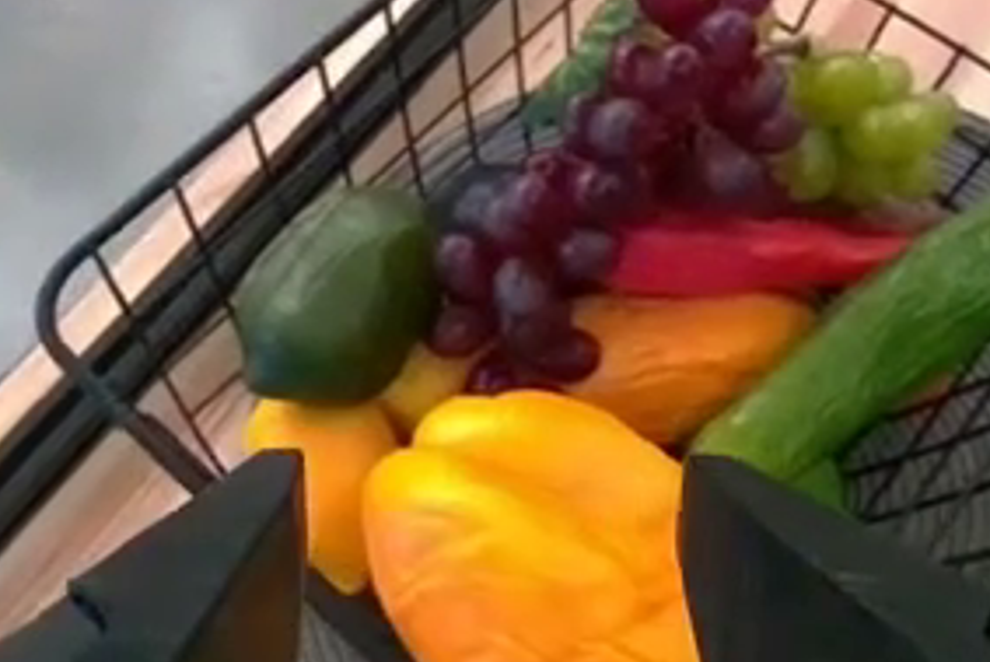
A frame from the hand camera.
Is the green fruit at column 337, row 299 positioned on the right or on the left of the cucumber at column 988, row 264, as seen in the image?
(A) left
(B) right

(A) left

Is the green fruit at column 337, row 299 thinner than 4 centimetres in width?
(A) Yes
(B) No

(B) No

